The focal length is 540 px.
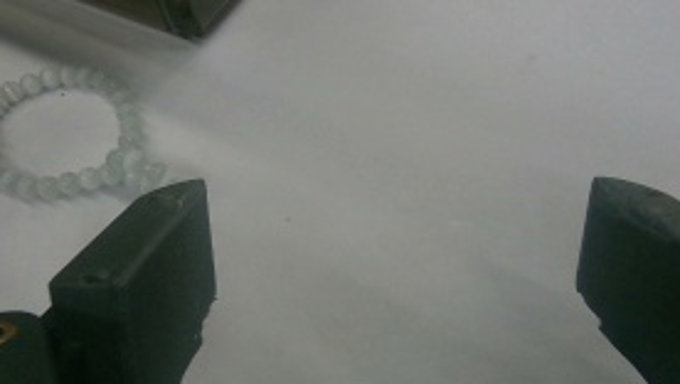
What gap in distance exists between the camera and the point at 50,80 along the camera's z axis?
166 millimetres

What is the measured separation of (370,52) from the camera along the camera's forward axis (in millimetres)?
161

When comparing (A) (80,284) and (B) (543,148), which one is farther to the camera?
(B) (543,148)

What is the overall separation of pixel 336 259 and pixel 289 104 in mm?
50

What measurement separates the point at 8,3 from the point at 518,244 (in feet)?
0.600

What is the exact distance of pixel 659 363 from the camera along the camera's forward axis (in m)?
0.077

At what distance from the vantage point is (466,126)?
0.144 metres

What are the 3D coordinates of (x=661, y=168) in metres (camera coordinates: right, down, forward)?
(0.081, -0.006, 0.132)

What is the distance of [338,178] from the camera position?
0.140 m

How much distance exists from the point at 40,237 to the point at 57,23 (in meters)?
0.079

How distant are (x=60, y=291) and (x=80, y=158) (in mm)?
95

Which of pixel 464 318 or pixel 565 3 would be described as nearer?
pixel 464 318

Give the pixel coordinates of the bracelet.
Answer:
(60,148)

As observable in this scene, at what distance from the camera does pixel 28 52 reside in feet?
0.571

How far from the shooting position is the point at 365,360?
0.378ft

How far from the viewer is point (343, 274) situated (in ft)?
0.413

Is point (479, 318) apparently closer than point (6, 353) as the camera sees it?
No

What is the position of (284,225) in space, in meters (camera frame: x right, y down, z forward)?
(-0.014, 0.008, 0.134)
